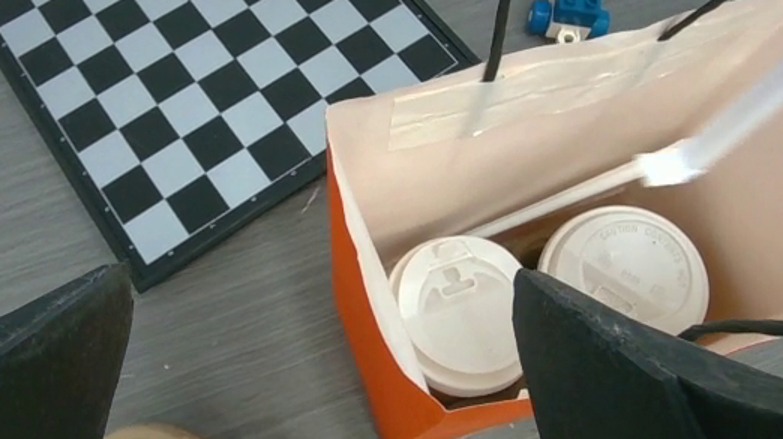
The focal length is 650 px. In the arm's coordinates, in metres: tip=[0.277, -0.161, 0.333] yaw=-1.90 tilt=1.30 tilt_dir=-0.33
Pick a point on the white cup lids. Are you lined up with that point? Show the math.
White cup lids: pixel (621, 267)
Going straight down, the gripper lands at: (323, 425)
Offset right in the picture ~ 0.162 m
Offset up in the picture ~ 0.070 m
Picture right, in the arm's axes = (cos(yaw), sin(yaw)) = (cos(-1.90), sin(-1.90)) = (-0.323, -0.946)
Picture up, in the arm's axes = (-sin(yaw), cos(yaw)) = (0.946, -0.323)
Move = offset right * picture right + offset up * picture up = 0.162 * (-0.323, -0.946) + 0.070 * (0.946, -0.323) = (0.014, -0.176) m
Target = tip + move = (0.277, -0.161) + (0.014, -0.176) = (0.291, -0.337) m
Distance to move = sqrt(0.014**2 + (-0.176)**2) = 0.177 m
Lined up (within 0.02 m)? 0.177 >= 0.02, so no
